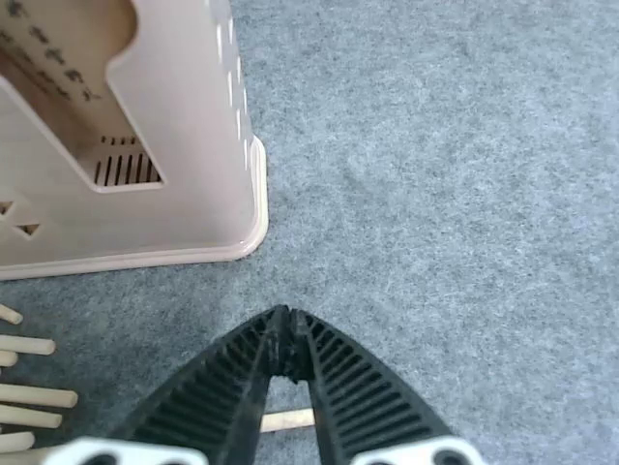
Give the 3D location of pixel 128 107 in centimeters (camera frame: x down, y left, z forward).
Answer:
(-3.1, 4.8, 10.9)

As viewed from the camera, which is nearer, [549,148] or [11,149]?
[11,149]

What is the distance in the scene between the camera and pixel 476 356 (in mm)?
169

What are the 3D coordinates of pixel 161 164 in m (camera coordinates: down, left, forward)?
(-0.021, 0.048, 0.130)

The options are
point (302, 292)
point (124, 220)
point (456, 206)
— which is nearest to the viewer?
point (124, 220)

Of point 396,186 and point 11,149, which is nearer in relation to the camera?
point 11,149

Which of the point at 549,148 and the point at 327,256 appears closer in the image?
the point at 327,256

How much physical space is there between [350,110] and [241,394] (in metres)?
0.175

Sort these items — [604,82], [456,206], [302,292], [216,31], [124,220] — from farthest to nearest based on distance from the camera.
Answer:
1. [604,82]
2. [456,206]
3. [302,292]
4. [124,220]
5. [216,31]

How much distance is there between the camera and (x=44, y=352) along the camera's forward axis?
169 millimetres

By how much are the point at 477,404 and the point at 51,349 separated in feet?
0.535

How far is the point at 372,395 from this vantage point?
8.9cm

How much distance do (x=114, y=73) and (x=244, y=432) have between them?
0.083 metres

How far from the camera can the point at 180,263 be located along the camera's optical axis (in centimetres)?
18.8

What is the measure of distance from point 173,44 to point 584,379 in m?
0.178

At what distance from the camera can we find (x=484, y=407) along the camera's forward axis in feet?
0.526

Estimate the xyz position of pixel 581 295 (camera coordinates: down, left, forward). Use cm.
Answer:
(2.6, -10.8, 18.1)

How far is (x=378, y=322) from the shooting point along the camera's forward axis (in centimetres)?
17.5

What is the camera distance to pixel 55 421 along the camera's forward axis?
0.155 m

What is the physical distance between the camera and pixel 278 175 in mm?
211

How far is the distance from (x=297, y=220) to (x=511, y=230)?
0.096 meters

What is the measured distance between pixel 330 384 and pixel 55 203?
110mm

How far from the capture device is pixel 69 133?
0.407 feet
